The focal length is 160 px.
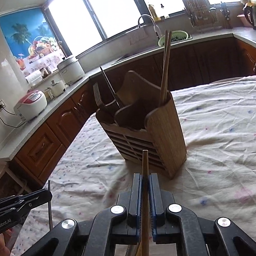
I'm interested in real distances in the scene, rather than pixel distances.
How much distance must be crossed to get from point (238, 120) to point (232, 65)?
42.32 inches

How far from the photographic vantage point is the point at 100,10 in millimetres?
1744

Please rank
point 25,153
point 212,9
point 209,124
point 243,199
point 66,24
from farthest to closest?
1. point 66,24
2. point 212,9
3. point 25,153
4. point 209,124
5. point 243,199

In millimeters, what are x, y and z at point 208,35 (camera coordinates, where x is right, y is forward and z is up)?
(641, 1037, 782)

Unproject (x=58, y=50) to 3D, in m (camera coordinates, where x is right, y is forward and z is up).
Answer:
(-1.087, 2.102, 1.200)

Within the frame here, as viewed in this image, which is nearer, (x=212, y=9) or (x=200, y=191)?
(x=200, y=191)

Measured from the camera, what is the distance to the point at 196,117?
380 mm

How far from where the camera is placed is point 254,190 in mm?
174

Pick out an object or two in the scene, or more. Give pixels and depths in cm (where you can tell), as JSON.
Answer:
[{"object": "holder", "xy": [147, 135], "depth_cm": 22.8}, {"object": "wooden chopstick", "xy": [145, 166]}]

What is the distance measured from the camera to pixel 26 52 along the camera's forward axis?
5.219ft

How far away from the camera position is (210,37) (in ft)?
3.23

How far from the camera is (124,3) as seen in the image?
5.269ft

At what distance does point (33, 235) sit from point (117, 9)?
2.30m

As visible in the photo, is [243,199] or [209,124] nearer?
[243,199]

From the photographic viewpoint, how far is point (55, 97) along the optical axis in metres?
1.50

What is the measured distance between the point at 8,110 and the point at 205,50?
1.87 m

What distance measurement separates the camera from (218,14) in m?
1.07
